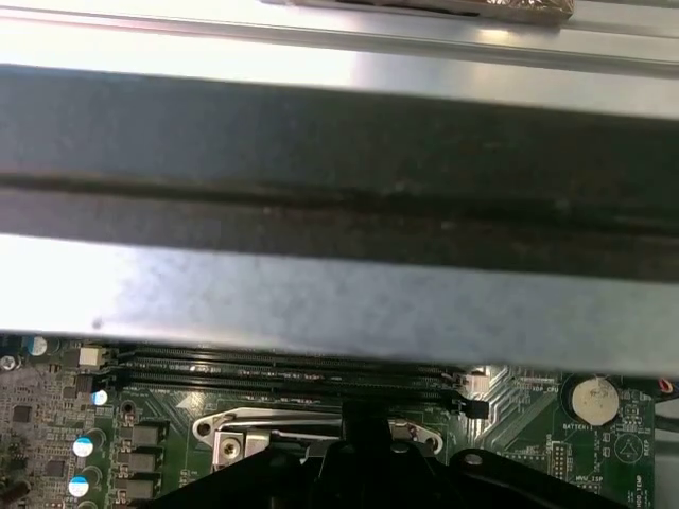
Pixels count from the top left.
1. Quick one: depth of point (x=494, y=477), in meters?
Its depth is about 0.100 m.
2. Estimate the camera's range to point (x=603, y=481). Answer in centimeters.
About 17.5 cm.
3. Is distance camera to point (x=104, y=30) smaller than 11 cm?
no
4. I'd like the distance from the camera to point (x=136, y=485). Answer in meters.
Maybe 0.163 m.
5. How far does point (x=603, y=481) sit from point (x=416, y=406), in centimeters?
It's about 8.6 cm.
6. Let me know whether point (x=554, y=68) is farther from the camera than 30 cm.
no
